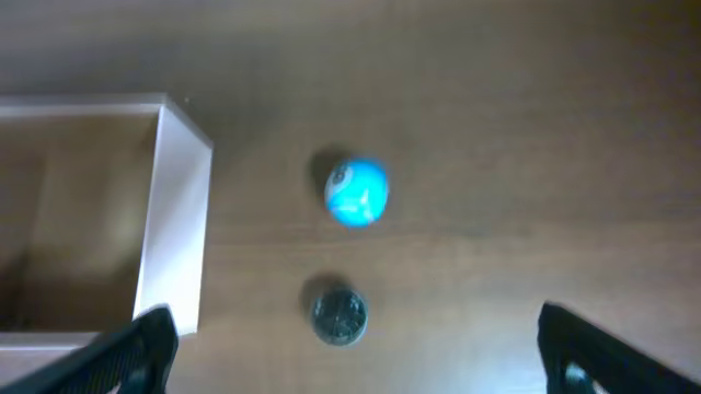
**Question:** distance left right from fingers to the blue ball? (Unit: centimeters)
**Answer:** right by 0.7

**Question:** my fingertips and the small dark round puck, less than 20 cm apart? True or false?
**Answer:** False

